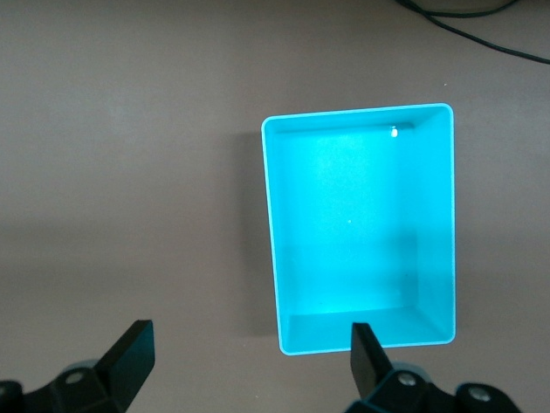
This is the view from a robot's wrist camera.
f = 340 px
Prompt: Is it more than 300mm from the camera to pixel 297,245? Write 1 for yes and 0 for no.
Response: 1

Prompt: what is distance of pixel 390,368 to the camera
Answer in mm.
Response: about 114mm

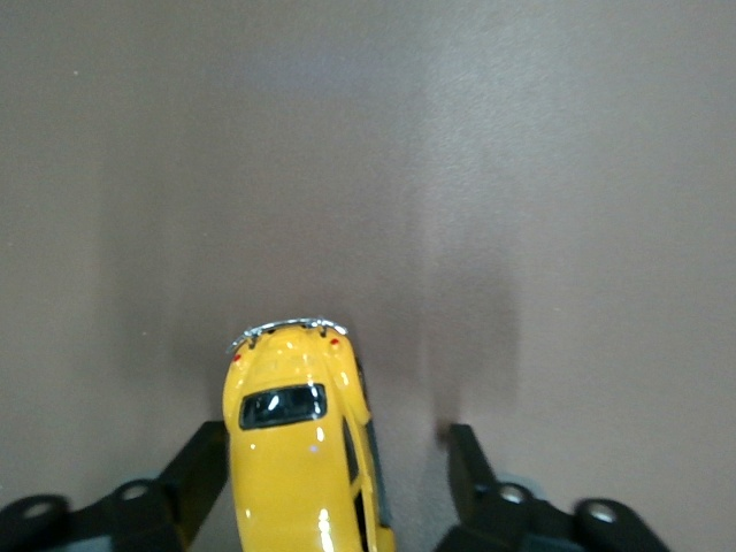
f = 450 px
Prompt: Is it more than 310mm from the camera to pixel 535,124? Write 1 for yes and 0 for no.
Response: 0

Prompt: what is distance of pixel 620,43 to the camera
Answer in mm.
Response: about 150mm

